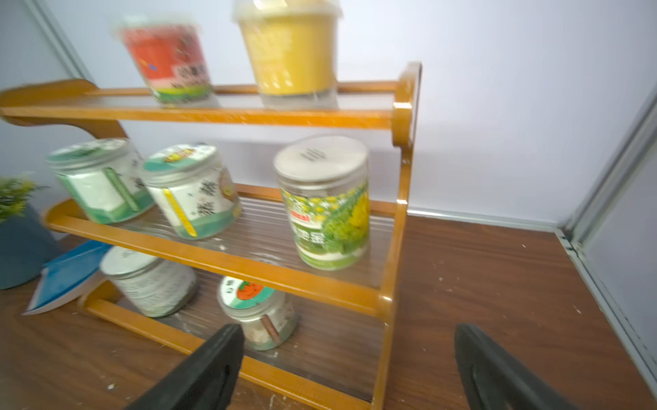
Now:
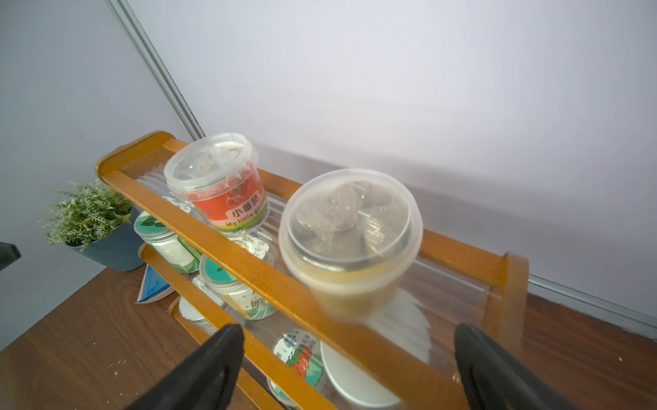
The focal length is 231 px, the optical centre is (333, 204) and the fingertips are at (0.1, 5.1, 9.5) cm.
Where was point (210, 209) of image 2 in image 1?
[155, 61]
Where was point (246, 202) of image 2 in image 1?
[193, 65]
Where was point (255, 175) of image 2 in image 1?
[200, 43]
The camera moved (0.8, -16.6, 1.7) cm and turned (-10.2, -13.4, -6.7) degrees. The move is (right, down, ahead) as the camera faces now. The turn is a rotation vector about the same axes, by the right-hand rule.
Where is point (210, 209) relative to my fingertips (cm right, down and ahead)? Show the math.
Same point in image 1: (155, 61)
Lens distortion: small
Without the rotation = (155, 61) rotated by (10.2, 13.4, 6.7) degrees = (231, 5)
Parallax in y = 5 - 209 = -204 px
Pixels from centre = 5 - 204 = -199 px
Depth = (focal length * move down - pixels from centre * move ahead) / parallax = (231 * (-16.6) - (-199) * 1.7) / (-204) = (-3834.6 - (-338.3)) / (-204) = -3496.3 / (-204) = 17.1 cm
Right of the camera = (x - centre x) * depth / focal length = (210 - 333) * 17.1 / 231 = -9.1 cm
Down from the camera = (y - centre y) * depth / focal length = (209 - 204) * 17.1 / 231 = 0.4 cm
Offset = (right, down, depth) - fingertips = (-9.1, 0.4, 17.1) - (0.1, 5.1, 9.5) = (-9.2, -4.7, 7.6) cm
Between the fingers? no
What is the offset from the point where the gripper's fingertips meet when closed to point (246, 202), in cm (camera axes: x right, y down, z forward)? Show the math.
Same point in image 1: (193, 65)
Lens distortion: small
Without the rotation = (193, 65) rotated by (10.2, 13.4, 6.7) degrees = (265, 7)
Parallax in y = 7 - 202 = -195 px
Pixels from centre = 7 - 204 = -197 px
Depth = (focal length * move down - pixels from centre * move ahead) / parallax = (231 * (-16.6) - (-197) * 1.7) / (-195) = (-3834.6 - (-334.9)) / (-195) = -3499.7 / (-195) = 17.9 cm
Right of the camera = (x - centre x) * depth / focal length = (246 - 333) * 17.9 / 231 = -6.7 cm
Down from the camera = (y - centre y) * depth / focal length = (202 - 204) * 17.9 / 231 = -0.2 cm
Offset = (right, down, depth) - fingertips = (-6.7, -0.2, 17.9) - (0.1, 5.1, 9.5) = (-6.8, -5.3, 8.4) cm
Between the fingers? no
